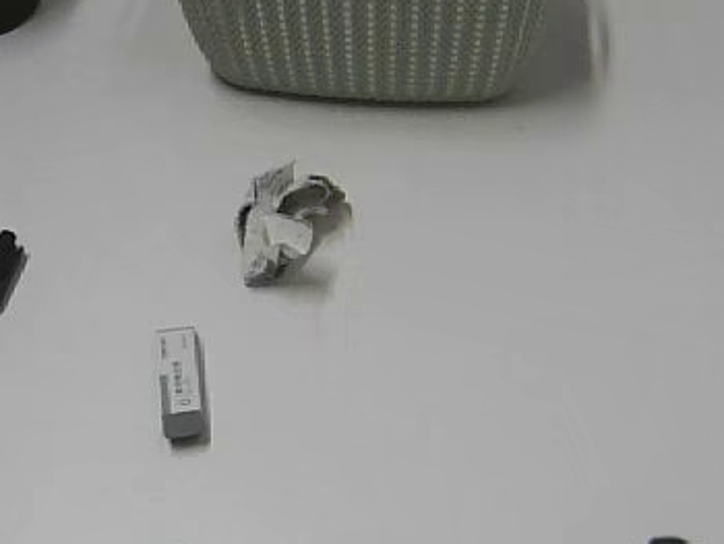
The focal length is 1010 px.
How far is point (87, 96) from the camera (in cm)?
53.4
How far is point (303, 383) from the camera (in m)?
0.425
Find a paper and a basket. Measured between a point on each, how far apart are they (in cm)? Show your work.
Paper: at (276, 234), depth ≈ 45.3 cm
Basket: at (321, 27), depth ≈ 49.8 cm
Offset across the image ≈ 11.0 cm
Depth offset = 49.8 - 45.3 = 4.5 cm
Distance = sqrt(offset across the image^2 + depth offset^2) = sqrt(11.0^2 + 4.5^2) = 11.9 cm
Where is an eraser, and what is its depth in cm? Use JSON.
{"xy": [178, 344], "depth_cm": 42.3}
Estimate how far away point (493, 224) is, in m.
0.489
